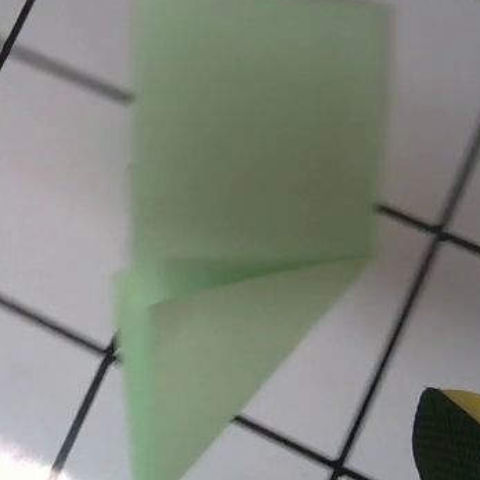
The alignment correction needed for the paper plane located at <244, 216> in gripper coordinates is 0.020 m to the right and 0.026 m down.
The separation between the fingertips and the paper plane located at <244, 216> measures 0.137 m.
